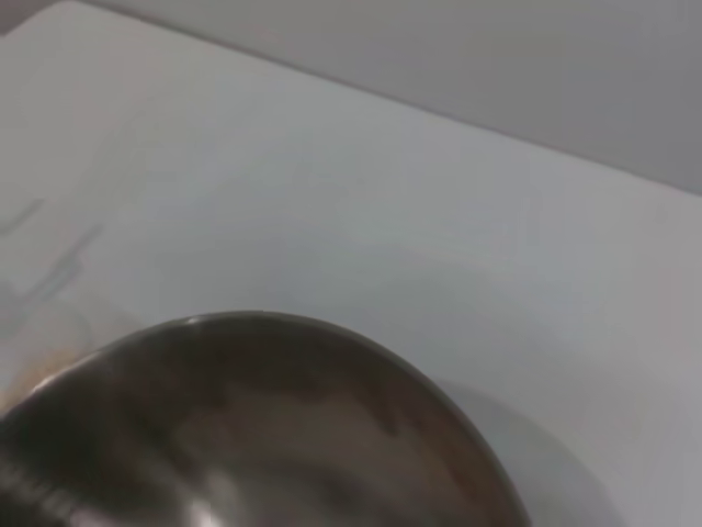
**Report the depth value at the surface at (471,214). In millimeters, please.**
380 millimeters

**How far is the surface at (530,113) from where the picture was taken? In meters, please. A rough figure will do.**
0.40 meters

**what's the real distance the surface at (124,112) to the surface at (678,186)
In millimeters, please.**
373 millimeters

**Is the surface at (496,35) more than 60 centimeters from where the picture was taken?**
nope

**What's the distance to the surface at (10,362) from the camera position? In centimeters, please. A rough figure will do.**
36 centimeters

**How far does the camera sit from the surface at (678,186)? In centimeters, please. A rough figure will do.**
38 centimeters

